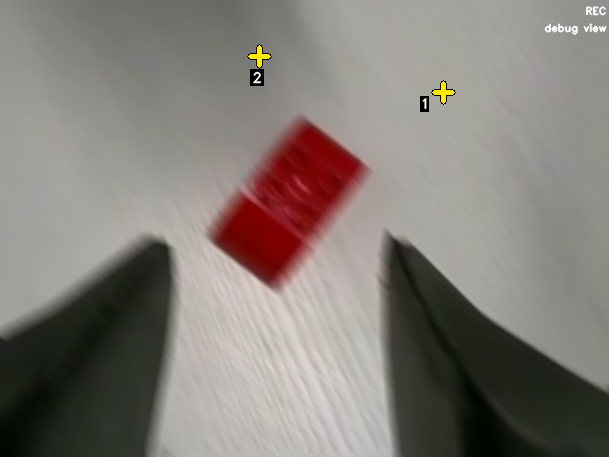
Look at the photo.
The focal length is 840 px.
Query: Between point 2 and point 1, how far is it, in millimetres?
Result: It's about 81 mm.
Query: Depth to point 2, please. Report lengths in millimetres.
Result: I'd say 346 mm.
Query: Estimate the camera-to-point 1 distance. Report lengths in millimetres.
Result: About 360 mm from the camera.
